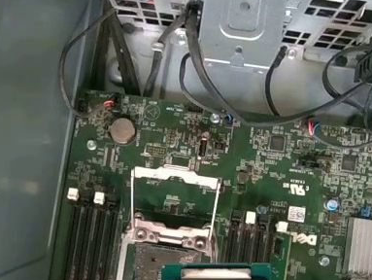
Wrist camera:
> How far from the camera would you say the thin silvery metal cpu cover at <175, 238> is (centimeters)? Number only.
29
> What depth does the camera see the spot at <43, 230> at (centimeters)? Number only.
28
> The spot at <343, 150> closer than the spot at <19, 92>? Write 1 for yes and 0 for no.
0
> How far off is the spot at <121, 145> from whoever took this picture (centimeters)? Number only.
31
